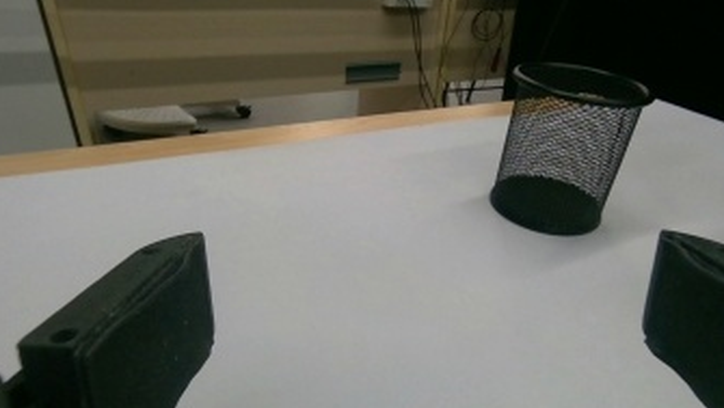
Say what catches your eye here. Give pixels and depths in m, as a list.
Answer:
- cup (567,147): 0.295 m

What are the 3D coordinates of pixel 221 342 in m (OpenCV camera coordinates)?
(-0.066, 0.065, 0.221)

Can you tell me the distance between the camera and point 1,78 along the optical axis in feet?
3.69

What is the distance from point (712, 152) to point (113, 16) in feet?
4.22

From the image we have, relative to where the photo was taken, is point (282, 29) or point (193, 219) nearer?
point (193, 219)

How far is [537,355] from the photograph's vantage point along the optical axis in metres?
0.22

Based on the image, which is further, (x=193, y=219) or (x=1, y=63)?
(x=1, y=63)

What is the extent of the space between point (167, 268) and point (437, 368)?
0.540ft

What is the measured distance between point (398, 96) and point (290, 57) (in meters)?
0.49

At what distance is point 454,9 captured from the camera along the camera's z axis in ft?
5.22

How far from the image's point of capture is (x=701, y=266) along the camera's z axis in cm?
7.8

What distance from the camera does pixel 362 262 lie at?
281 mm

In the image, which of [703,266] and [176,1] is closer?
[703,266]

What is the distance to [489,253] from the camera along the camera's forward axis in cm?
29.7

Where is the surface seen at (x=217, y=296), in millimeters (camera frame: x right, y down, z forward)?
(-76, 49, 248)

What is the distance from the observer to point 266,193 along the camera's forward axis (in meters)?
0.35

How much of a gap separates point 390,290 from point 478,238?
8.6 cm

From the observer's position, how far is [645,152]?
47.3 centimetres
